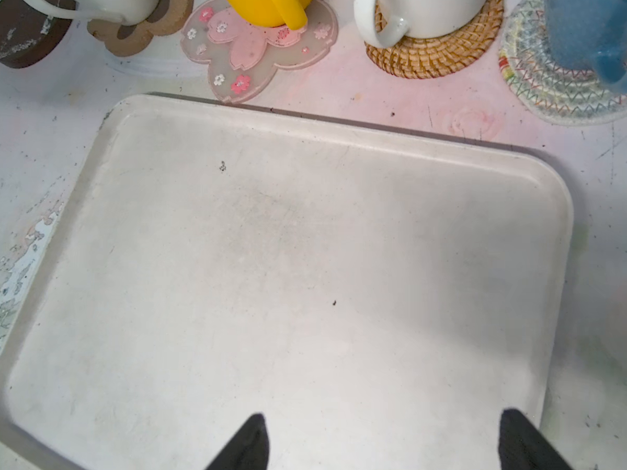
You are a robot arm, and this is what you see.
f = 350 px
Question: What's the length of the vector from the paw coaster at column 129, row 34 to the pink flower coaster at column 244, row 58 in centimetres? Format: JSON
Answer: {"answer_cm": 14.0}

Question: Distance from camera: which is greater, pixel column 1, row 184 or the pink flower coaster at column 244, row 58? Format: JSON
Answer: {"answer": "pixel column 1, row 184"}

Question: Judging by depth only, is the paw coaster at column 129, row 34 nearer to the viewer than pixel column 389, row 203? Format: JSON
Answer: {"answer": false}

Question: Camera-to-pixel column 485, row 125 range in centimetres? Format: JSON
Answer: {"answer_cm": 22.5}

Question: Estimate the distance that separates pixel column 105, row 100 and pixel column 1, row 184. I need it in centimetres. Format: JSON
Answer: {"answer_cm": 12.9}

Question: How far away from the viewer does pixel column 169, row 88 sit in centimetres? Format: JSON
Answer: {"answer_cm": 35.5}

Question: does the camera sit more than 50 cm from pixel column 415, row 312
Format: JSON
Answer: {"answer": false}

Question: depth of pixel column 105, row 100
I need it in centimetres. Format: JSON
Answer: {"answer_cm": 38.3}

